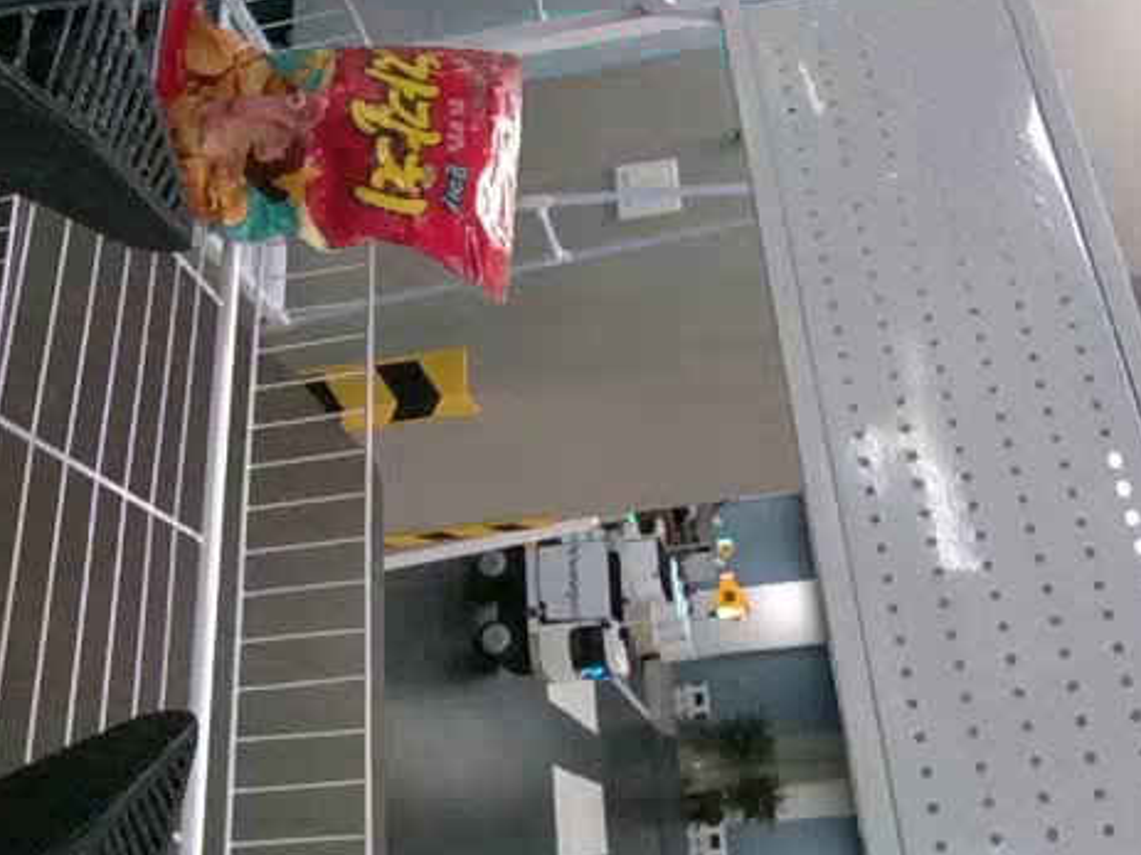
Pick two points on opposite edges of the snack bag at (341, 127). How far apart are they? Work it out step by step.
True size ~ 12.0 cm
Edges: (317, 248), (357, 50)
Size in pixels = sqrt((357 - 317)**2 + (248 - 50)**2) = 202 px
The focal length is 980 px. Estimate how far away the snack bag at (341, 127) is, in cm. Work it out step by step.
Distance = focal length * true size / size in pixels = 980 * 12.0 / 202 = 58.2 cm
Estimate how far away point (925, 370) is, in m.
0.532
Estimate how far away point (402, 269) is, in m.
1.901
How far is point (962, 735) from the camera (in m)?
0.462
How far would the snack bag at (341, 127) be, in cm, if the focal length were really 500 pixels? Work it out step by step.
Distance = focal length * true size / size in pixels = 500 * 12.0 / 202 = 29.7 cm
